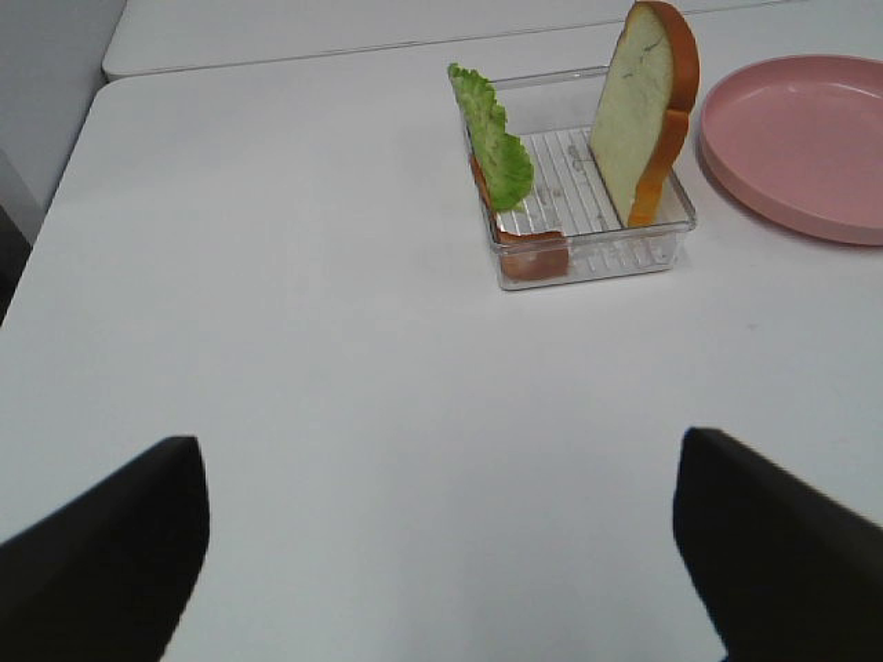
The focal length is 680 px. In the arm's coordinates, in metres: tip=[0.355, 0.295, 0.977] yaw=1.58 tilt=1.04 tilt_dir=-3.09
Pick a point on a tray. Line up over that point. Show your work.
Tray: at (559, 247)
Going straight down, the gripper lands: below the image
Gap right in the image ≈ 0.067 m
Gap up in the image ≈ 0.246 m
Image right, in the arm's axes = (cos(yaw), sin(yaw)) = (cos(1.58), sin(1.58)) = (-0.009, 1.000)
Image up, in the arm's axes = (-sin(yaw), cos(yaw)) = (-1.000, -0.009)
Move = gap right × image right + gap up × image up = 0.067 × (-0.009, 1.000) + 0.246 × (-1.000, -0.009) = (-0.247, 0.065) m
New position = tip + move = (0.355, 0.295) + (-0.247, 0.065) = (0.108, 0.360) m
Distance to move = √((-0.247)² + 0.065²) = 0.255 m
Lined up already (within 0.02 m)? 0.255 ≥ 0.02, so no
